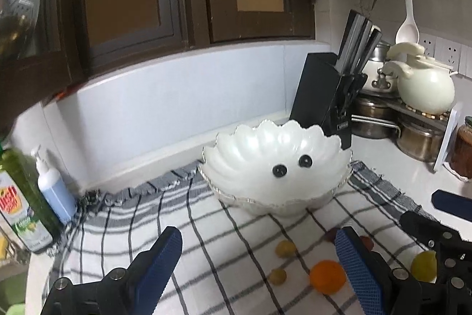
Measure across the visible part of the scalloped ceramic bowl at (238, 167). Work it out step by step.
Actual span ≈ 27.2 cm
Edges: (199, 167), (351, 167)
Apparent span = 351 − 199 = 152 px
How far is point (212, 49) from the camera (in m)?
0.463
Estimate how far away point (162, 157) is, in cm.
47.4
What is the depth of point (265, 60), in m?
0.515
